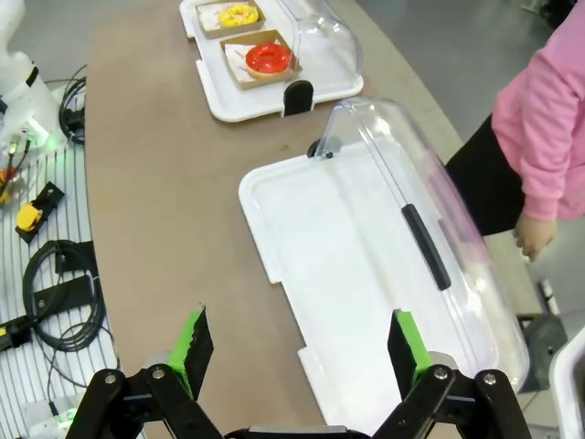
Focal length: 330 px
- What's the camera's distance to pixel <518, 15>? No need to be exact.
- 2.71 m.
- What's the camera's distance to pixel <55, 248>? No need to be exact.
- 0.58 m.
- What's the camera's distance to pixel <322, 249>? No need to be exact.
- 0.50 m.
